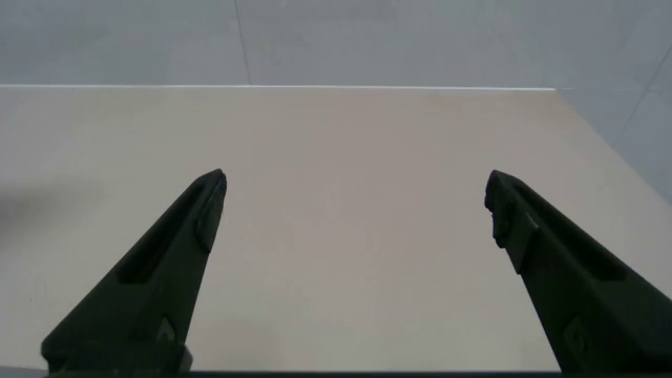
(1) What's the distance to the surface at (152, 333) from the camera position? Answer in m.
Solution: 0.070 meters
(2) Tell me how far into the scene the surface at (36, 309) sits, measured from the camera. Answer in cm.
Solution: 34.5 centimeters
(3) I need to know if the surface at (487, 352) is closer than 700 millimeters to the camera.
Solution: yes
